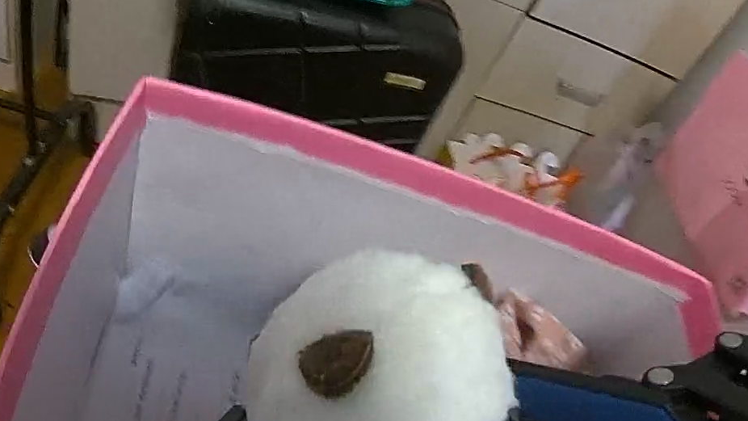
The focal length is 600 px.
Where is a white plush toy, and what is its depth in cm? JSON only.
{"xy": [379, 379], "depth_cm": 12.4}
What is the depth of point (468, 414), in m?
0.125
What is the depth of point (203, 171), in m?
0.174
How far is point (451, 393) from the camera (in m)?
0.124
